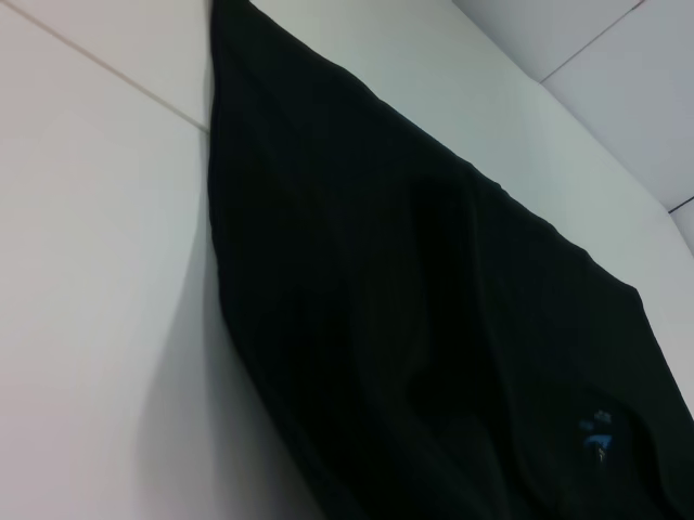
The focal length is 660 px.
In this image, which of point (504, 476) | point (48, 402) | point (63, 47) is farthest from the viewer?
point (504, 476)

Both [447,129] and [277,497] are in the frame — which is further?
[447,129]

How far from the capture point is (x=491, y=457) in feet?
1.091

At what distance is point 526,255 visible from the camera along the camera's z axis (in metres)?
0.530

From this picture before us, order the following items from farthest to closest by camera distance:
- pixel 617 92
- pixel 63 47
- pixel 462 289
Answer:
pixel 617 92
pixel 462 289
pixel 63 47

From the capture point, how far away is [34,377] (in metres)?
0.193

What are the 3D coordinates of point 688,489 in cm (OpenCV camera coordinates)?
(26.2, 16.9, 50.1)

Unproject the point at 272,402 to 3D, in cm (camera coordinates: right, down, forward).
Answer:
(-2.5, 5.1, 24.5)

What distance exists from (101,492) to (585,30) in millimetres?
911

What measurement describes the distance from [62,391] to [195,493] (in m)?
0.052

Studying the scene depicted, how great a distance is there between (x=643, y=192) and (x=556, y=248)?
0.610 metres

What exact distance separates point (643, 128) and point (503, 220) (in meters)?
0.643

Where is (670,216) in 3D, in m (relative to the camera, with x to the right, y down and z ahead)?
(0.577, -0.085, 1.165)

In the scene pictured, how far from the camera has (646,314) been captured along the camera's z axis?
2.335 feet

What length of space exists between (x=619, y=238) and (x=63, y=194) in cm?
71.7

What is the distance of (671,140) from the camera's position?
1069 millimetres

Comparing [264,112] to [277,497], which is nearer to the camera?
[277,497]

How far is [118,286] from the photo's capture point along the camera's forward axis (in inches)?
9.17

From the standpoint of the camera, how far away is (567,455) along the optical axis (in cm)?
39.6

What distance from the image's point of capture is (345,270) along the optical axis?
0.323 meters

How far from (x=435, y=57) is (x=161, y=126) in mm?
433

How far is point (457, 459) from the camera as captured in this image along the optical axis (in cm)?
31.1

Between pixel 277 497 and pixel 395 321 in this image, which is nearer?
pixel 277 497
